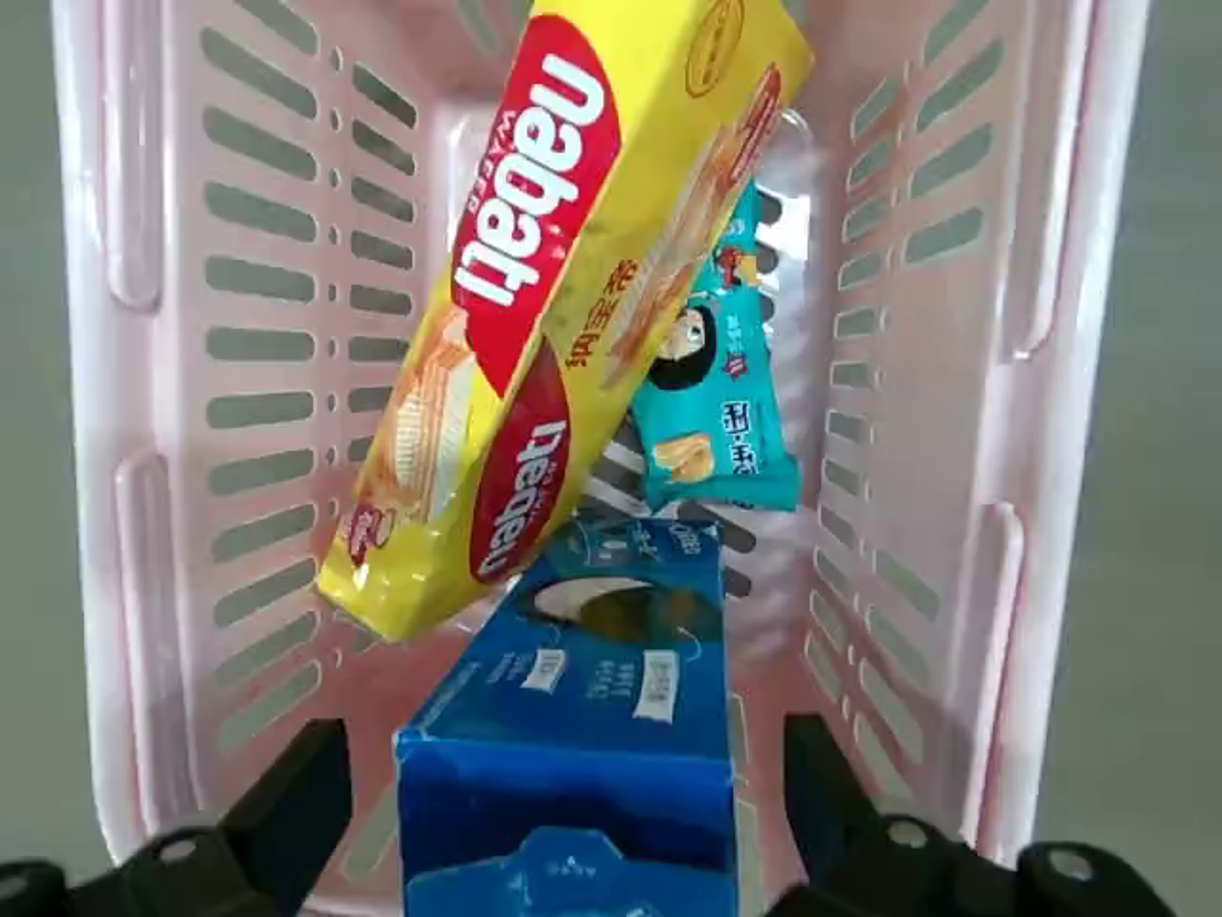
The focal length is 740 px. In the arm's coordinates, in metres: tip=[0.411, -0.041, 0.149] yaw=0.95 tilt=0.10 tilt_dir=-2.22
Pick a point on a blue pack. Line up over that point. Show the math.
Blue pack: pixel (573, 736)
Going straight down, the gripper lands at: (572, 720)
Error right in the image ~ 0.005 m
Error up in the image ~ 0.010 m (as if seen from straight overhead; perspective puts the point's pixel below the landing spot)
Image right, in the arm's axes = (cos(yaw), sin(yaw)) = (cos(0.95), sin(0.95)) = (0.582, 0.813)
Image up, in the arm's axes = (-sin(yaw), cos(yaw)) = (-0.813, 0.582)
Move = error right * image right + error up * image up = 0.005 * (0.582, 0.813) + 0.010 * (-0.813, 0.582) = (-0.005, 0.010) m
New position = tip + move = (0.411, -0.041) + (-0.005, 0.010) = (0.406, -0.031) m
Length of the move = sqrt((-0.005)**2 + 0.010**2) = 0.011 m
Lined up before the move (within 0.02 m)? 0.011 < 0.02, so yes
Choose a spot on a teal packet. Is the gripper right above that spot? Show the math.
Teal packet: pixel (718, 392)
Going straight down, the gripper lands at: (572, 720)
Error right in the image ~ 0.034 m
Error up in the image ~ 0.067 m
Image right, in the arm's axes = (cos(yaw), sin(yaw)) = (cos(0.95), sin(0.95)) = (0.582, 0.813)
Image up, in the arm's axes = (-sin(yaw), cos(yaw)) = (-0.813, 0.582)
Move = error right * image right + error up * image up = 0.034 * (0.582, 0.813) + 0.067 * (-0.813, 0.582) = (-0.035, 0.067) m
New position = tip + move = (0.411, -0.041) + (-0.035, 0.067) = (0.376, 0.026) m
Length of the move = sqrt((-0.035)**2 + 0.067**2) = 0.076 m
Lined up (within 0.02 m)? 0.076 >= 0.02, so no
